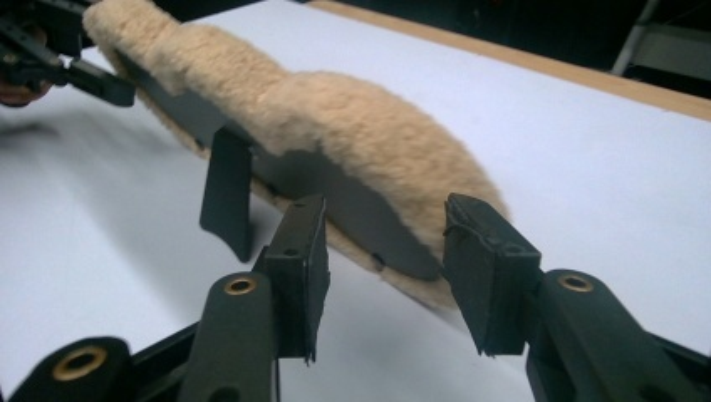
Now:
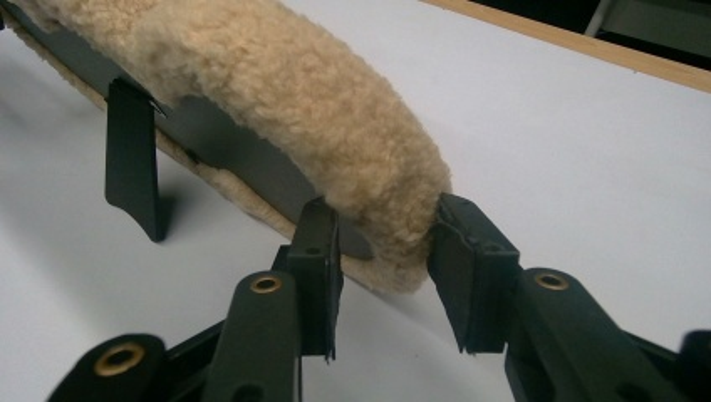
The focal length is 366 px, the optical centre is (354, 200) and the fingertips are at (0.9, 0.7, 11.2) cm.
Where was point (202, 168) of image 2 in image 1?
[279, 200]
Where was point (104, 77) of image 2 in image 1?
[210, 128]
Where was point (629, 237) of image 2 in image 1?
[667, 264]
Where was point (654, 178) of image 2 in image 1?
[689, 211]
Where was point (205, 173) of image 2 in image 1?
[282, 204]
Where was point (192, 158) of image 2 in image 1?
[270, 191]
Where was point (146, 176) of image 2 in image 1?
[240, 208]
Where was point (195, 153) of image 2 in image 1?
[274, 187]
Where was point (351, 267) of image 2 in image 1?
[416, 287]
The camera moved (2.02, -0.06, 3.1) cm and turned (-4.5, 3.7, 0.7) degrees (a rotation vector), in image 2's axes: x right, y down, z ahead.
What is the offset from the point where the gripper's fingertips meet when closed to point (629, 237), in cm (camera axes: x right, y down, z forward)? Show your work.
Same point in image 1: (667, 264)
Lens distortion: small
Without the rotation = (667, 264) rotated by (4.5, -3.7, -0.7) degrees = (626, 229)
Shift in y = 229 - 237 = -8 px, too small to triangulate
Estimated depth: about 20.4 cm
Right of the camera: about 15.5 cm
Down from the camera: about 2.1 cm
From the fingertips = (right, down, depth) - fingertips = (15.5, 2.1, 20.4) - (0.9, 0.7, 11.2) = (14.6, 1.4, 9.2) cm
Would the fingertips close on that exact spot? no
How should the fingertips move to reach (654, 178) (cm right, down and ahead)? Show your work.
Same point in image 1: (689, 211)
Lens distortion: small
Without the rotation = (689, 211) rotated by (4.5, -3.7, -0.7) degrees = (648, 179)
Shift in x = 648 - 654 = -6 px, too small to triangulate
Estimated depth: about 23.8 cm
Right of the camera: about 19.7 cm
Down from the camera: about -1.5 cm
From the fingertips = (right, down, depth) - fingertips = (19.7, -1.5, 23.8) - (0.9, 0.7, 11.2) = (18.8, -2.2, 12.6) cm
Would the fingertips close on that exact spot? no
